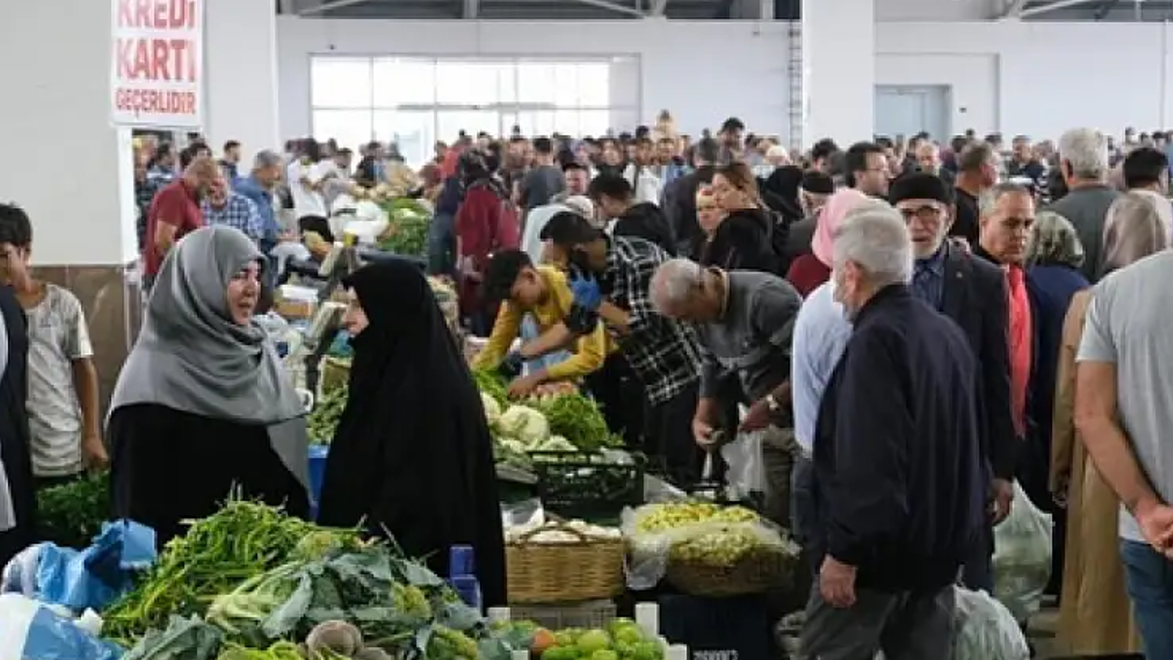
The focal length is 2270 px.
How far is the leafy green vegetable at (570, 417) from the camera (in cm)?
881.2
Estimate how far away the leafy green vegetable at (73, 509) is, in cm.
745.3
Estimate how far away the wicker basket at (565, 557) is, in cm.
698.4
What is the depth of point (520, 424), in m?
8.477
